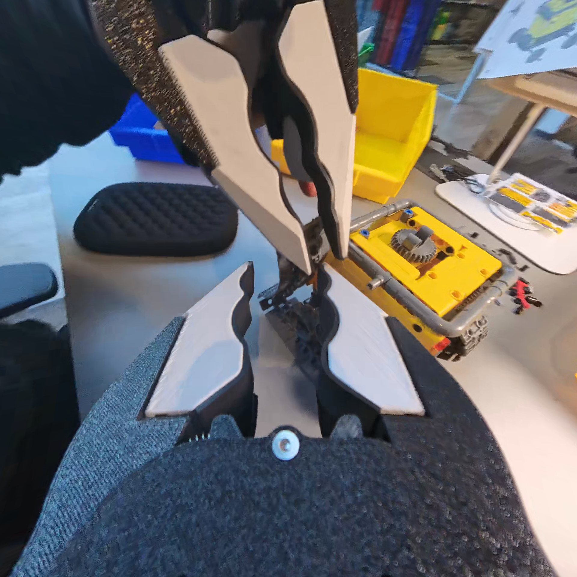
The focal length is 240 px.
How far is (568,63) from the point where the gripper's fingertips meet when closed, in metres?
0.38

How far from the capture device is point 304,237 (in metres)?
0.11

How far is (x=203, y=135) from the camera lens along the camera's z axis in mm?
91

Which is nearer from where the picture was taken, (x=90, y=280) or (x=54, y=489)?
(x=54, y=489)

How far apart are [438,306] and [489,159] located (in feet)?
8.77

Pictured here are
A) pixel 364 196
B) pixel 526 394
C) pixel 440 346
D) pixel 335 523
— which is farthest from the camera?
pixel 364 196

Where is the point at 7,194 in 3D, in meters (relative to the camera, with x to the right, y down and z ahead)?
(-1.521, -0.509, 1.313)

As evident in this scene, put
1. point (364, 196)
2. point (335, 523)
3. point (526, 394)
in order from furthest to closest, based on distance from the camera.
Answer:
point (364, 196)
point (526, 394)
point (335, 523)

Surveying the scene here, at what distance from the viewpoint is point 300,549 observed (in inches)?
1.52

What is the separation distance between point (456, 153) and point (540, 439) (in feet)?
1.85

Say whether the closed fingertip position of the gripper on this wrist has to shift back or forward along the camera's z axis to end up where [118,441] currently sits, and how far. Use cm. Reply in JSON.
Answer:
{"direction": "back", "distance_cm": 9.7}

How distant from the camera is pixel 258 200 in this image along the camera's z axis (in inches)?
4.02

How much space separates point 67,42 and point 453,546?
10.55 inches

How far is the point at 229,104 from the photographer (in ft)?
0.30

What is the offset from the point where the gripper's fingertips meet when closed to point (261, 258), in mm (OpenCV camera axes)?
(-33, -22, 144)

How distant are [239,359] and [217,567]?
0.04 metres

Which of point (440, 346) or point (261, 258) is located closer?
point (440, 346)

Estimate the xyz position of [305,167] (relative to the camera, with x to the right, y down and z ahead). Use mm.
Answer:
(8, -58, 117)

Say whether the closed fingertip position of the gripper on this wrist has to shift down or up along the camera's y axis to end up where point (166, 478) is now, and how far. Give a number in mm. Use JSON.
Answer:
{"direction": "down", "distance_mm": 51}

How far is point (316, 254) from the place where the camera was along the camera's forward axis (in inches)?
5.27

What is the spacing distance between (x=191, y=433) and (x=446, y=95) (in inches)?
184.90

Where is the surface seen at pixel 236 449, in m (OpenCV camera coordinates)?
(-0.011, 0.034, 0.051)

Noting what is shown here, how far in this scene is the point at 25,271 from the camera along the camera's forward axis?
0.33m

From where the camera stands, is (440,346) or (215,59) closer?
(215,59)

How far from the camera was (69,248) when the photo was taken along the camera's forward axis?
0.28m

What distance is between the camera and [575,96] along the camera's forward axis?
0.27 metres

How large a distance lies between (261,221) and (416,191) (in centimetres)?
41.7
